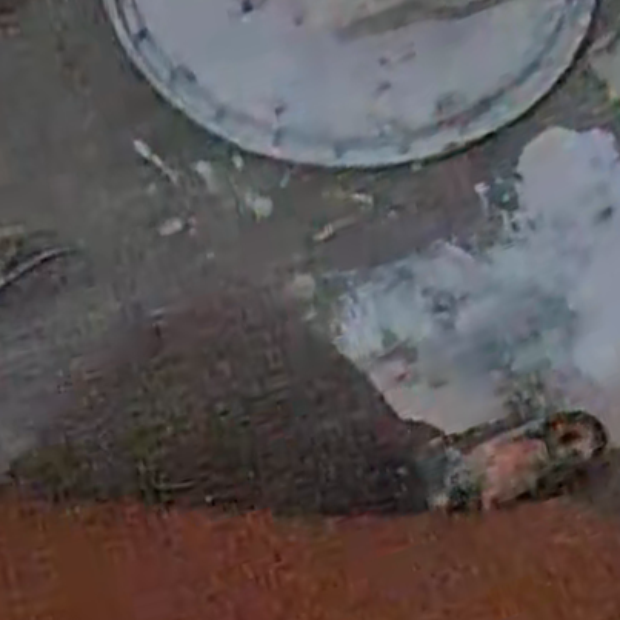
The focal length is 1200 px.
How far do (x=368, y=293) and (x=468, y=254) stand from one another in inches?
2.44

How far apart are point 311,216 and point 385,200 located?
0.044m

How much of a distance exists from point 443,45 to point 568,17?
0.267ft

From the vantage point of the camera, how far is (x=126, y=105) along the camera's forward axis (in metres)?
0.718

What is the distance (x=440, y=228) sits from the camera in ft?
2.300

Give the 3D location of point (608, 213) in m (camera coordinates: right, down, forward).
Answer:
(0.173, -0.055, 0.705)

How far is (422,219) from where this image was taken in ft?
2.304

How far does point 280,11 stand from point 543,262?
224mm

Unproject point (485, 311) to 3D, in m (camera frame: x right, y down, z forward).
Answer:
(0.098, 0.001, 0.677)

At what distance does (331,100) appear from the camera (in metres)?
0.721

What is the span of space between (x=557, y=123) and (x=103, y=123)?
0.880ft

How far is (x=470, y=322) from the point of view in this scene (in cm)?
67.4

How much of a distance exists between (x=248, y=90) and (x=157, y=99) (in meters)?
0.055

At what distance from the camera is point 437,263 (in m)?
0.690

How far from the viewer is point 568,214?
2.300 ft

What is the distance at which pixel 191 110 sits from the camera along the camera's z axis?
2.356 ft

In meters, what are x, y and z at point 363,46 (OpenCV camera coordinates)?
(0.032, -0.156, 0.730)

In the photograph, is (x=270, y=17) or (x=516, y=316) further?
(x=270, y=17)

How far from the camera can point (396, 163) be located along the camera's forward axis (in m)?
0.716
